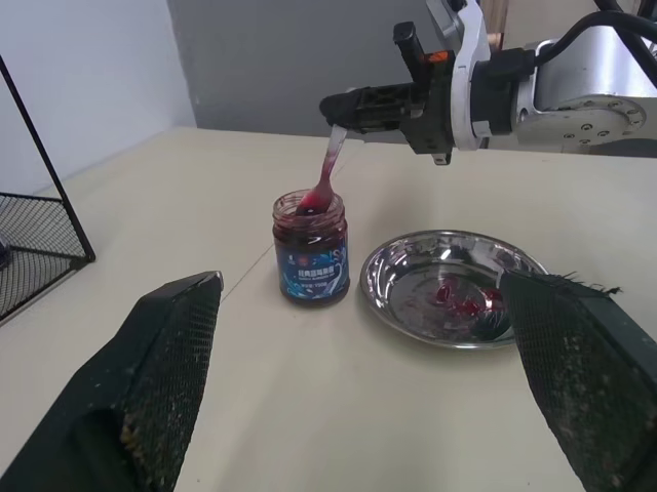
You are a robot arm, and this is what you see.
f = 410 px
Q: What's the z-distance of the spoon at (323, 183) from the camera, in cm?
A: 30.2 cm
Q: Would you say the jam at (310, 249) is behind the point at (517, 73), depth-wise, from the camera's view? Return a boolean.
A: True
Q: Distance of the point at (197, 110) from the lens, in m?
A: 0.900 m
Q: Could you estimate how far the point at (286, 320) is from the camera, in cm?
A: 31.6 cm
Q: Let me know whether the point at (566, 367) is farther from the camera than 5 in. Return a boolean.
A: False
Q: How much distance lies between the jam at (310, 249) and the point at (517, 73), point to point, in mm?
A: 174 mm
